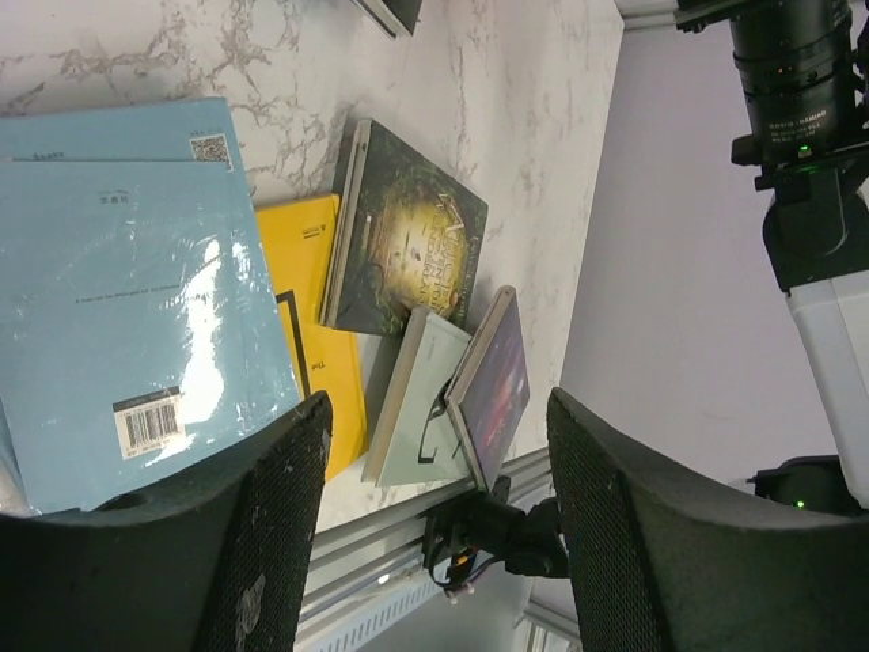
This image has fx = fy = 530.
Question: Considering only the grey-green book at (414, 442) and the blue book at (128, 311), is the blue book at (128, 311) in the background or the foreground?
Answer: the foreground

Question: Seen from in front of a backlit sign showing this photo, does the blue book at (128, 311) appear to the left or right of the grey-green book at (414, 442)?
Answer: left

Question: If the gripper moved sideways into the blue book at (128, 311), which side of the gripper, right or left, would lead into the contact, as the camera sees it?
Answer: left

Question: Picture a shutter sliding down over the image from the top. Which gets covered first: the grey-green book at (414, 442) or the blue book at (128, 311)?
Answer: the blue book

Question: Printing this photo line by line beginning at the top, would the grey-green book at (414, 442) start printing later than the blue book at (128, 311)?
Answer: yes

